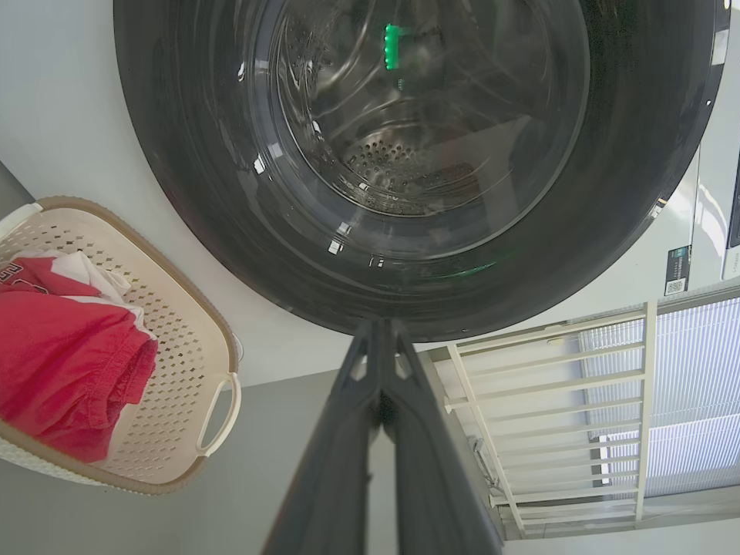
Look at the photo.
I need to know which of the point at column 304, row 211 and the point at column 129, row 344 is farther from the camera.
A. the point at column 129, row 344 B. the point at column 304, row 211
B
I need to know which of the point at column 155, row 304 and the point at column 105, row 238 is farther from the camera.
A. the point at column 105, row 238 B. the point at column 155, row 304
B
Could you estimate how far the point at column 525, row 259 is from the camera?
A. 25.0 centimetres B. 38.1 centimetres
B
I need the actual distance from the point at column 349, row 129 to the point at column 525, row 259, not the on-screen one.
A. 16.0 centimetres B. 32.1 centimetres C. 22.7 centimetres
C
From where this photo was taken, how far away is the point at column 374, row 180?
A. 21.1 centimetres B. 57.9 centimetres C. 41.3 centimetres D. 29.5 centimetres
C
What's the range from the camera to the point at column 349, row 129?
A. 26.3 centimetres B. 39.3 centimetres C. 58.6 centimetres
B
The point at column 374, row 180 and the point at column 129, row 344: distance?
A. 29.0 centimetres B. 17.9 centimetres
A
